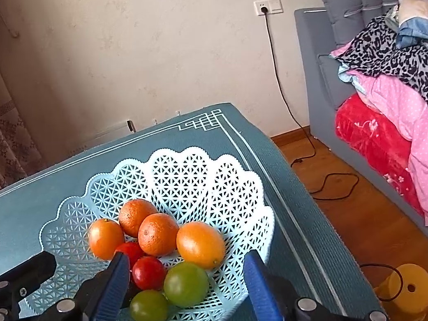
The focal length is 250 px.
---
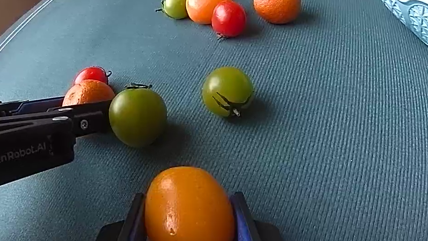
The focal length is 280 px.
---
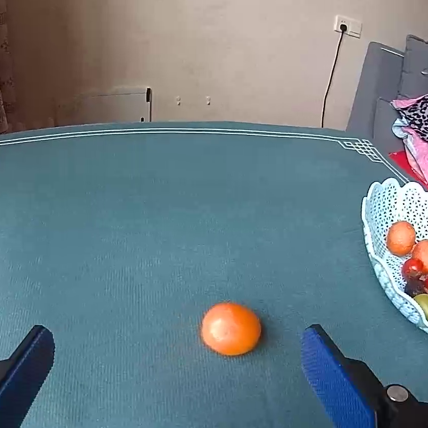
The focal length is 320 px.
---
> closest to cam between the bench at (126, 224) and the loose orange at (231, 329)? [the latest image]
Going with the loose orange.
